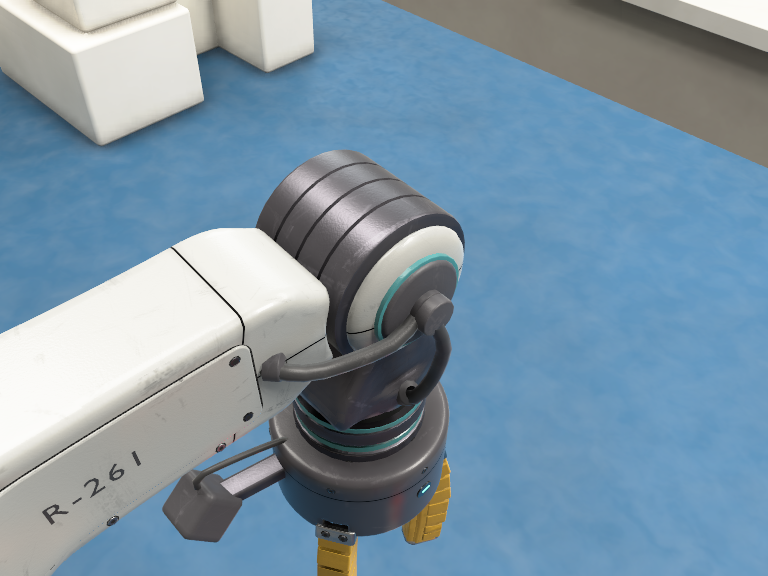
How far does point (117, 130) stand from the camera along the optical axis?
1260 mm

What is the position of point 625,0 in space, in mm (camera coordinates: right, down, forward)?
(503, -599, 1532)

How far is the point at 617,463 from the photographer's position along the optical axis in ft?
2.748

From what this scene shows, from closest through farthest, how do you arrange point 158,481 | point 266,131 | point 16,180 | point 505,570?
point 158,481 → point 505,570 → point 16,180 → point 266,131

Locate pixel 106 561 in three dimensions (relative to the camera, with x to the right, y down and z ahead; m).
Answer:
(-0.281, 0.277, 0.744)

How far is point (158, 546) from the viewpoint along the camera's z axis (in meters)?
0.756

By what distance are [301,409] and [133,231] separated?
860 mm

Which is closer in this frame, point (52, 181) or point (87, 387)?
point (87, 387)

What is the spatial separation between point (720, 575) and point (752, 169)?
76.4 centimetres

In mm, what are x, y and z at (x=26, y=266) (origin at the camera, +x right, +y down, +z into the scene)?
(-509, -31, 1046)

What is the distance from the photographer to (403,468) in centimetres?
33.2

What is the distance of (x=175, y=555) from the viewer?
750mm

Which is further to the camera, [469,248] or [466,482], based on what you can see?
[469,248]

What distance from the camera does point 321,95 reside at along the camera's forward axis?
1.396 m

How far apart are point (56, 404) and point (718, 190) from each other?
3.963ft

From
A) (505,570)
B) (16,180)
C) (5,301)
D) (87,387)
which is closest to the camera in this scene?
(87,387)

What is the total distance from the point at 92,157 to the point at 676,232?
37.65 inches

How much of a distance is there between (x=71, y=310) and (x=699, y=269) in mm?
1012

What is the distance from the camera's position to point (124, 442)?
0.714 feet

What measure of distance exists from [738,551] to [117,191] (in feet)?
3.250

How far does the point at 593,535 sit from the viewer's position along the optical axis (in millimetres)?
775

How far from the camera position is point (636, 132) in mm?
1328
